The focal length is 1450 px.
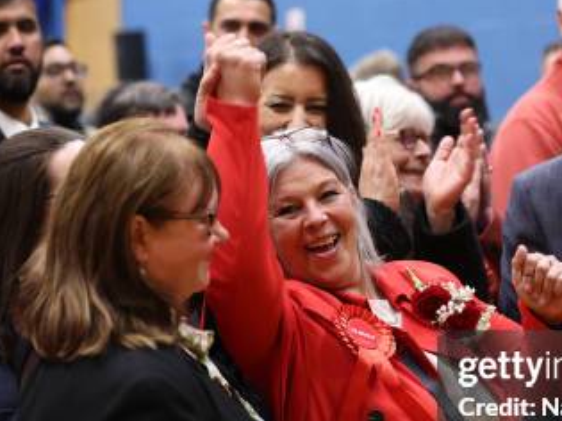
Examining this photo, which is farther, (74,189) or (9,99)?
(9,99)

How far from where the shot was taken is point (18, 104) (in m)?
4.46

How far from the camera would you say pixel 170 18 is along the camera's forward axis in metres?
11.7

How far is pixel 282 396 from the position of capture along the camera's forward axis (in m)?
2.44

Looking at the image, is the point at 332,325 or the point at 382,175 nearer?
the point at 332,325

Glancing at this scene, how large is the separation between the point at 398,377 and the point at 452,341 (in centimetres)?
21

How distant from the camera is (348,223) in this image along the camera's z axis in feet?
8.63

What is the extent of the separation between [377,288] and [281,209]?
0.25m

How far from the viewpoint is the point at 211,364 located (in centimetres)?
220

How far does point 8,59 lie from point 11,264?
1.85 metres

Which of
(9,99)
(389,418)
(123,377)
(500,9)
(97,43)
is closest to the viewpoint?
(123,377)

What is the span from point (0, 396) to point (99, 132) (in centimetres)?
74

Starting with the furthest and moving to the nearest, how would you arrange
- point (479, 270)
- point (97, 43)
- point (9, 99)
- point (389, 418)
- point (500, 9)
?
point (97, 43)
point (500, 9)
point (9, 99)
point (479, 270)
point (389, 418)

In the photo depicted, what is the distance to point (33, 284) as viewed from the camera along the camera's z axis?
2247mm

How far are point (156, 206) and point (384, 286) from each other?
712 mm

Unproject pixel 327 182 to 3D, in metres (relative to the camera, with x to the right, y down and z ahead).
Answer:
(0.08, -0.05, 2.62)

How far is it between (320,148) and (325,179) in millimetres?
62

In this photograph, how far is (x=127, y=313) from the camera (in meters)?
2.10

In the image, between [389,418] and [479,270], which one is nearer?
[389,418]

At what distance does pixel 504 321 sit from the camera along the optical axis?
9.12 ft

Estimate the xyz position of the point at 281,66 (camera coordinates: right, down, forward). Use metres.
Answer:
(0.00, -0.34, 3.48)

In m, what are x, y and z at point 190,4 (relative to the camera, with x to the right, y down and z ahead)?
(-0.71, -1.60, 11.42)

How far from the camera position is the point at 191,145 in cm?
217
